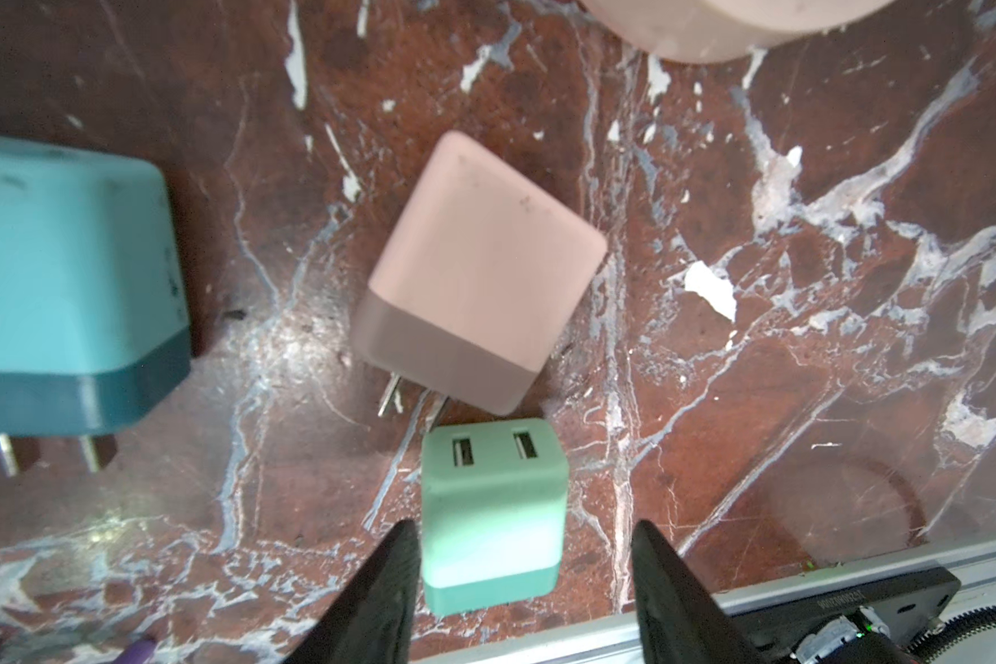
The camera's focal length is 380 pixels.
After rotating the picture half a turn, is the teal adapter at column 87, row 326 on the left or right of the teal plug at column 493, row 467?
right
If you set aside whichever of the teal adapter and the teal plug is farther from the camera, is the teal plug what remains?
no
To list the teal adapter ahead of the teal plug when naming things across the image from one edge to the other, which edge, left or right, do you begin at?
left
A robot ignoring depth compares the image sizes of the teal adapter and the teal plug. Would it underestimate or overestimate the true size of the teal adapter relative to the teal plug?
overestimate
